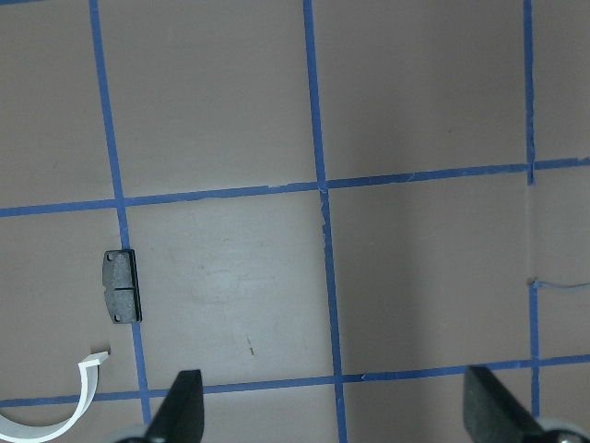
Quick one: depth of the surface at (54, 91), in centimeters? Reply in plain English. Measured from the camera, the surface at (54, 91) is 48.6 cm away.
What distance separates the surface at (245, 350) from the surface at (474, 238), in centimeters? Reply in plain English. Measured point to point, the surface at (245, 350) and the surface at (474, 238) are 30.7 cm apart.
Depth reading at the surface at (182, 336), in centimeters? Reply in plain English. The surface at (182, 336) is at a depth of 53.0 cm.
